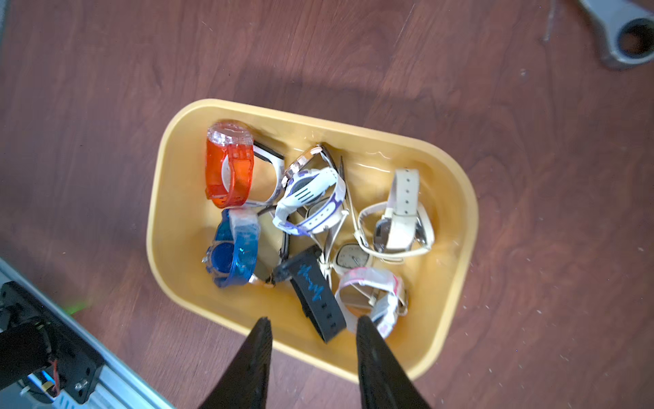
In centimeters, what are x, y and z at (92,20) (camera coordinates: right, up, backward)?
(-26.3, 19.8, -26.8)

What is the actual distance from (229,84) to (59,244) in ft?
1.011

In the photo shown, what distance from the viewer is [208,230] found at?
0.830ft

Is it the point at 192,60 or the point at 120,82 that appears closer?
the point at 192,60

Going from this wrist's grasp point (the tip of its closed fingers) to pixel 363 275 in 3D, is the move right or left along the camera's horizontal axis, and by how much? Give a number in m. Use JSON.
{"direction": "right", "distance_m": 0.035}

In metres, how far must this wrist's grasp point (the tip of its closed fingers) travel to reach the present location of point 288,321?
0.117

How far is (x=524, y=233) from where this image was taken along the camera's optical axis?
19.3 cm

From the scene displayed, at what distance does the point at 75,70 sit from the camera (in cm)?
27.8

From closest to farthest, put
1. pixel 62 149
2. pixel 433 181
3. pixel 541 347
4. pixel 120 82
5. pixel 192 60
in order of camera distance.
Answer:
pixel 433 181
pixel 541 347
pixel 192 60
pixel 120 82
pixel 62 149

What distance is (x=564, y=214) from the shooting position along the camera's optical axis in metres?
0.186

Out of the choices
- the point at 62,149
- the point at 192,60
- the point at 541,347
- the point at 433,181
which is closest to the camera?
the point at 433,181

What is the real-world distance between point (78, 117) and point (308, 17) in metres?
0.301

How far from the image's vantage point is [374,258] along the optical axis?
209 millimetres

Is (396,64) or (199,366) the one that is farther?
(199,366)

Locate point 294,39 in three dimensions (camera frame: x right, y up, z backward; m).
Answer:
(-0.022, 0.146, -0.221)

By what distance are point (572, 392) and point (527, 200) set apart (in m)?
0.157

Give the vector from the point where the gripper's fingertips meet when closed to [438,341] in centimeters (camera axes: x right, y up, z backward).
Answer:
(8.0, -3.6, -5.7)

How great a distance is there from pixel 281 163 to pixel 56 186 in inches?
12.36

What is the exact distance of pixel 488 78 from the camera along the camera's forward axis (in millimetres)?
190

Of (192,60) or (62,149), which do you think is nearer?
(192,60)

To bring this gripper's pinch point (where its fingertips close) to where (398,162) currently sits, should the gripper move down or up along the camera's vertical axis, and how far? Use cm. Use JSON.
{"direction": "up", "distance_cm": 7.9}

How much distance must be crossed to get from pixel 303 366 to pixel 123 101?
1.128ft

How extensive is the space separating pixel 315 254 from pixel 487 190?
15.5 centimetres

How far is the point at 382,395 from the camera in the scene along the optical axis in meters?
0.062

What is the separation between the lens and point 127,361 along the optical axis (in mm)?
294

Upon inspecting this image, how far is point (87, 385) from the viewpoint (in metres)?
0.299

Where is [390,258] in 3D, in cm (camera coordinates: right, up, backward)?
(6.4, -4.6, -19.9)
